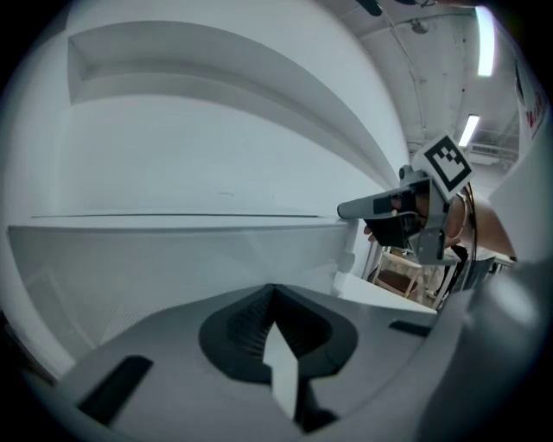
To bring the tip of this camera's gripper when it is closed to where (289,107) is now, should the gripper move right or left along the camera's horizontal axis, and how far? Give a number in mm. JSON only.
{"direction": "right", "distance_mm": 46}

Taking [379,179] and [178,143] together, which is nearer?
[178,143]

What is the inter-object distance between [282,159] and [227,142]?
0.21 metres

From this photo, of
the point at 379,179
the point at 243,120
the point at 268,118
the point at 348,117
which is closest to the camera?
the point at 243,120

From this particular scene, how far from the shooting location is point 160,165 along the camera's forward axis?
0.27m

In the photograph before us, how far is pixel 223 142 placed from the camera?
35.1 cm

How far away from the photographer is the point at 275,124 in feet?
1.43

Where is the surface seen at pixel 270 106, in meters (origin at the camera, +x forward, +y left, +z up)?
(0.406, 0.024, 0.441)

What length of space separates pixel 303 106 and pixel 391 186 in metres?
2.10

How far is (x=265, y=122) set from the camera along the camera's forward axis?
0.41 metres

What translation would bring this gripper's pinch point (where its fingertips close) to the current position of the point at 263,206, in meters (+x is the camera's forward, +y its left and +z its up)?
(0.360, 0.056, 0.106)

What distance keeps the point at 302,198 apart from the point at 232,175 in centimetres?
32.3

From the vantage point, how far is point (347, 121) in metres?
0.53

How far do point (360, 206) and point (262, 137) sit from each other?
16.34 inches

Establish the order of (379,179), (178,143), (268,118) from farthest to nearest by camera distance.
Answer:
(379,179), (268,118), (178,143)

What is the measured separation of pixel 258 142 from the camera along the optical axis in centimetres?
41.5

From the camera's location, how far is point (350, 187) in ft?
2.71

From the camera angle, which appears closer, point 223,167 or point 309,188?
point 223,167

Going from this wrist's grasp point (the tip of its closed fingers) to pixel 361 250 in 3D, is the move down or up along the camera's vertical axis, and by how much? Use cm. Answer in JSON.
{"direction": "down", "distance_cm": 24.3}

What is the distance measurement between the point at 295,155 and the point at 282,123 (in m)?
0.14

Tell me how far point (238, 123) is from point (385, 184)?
191.5 centimetres

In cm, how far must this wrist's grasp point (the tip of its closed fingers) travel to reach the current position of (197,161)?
38.6

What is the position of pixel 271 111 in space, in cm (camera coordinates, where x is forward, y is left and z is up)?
(41.5, 1.7, 42.2)

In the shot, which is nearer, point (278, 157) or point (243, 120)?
point (243, 120)

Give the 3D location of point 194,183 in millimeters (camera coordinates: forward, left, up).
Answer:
(330, 232, 108)

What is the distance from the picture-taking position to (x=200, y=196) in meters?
0.34

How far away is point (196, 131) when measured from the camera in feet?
0.98
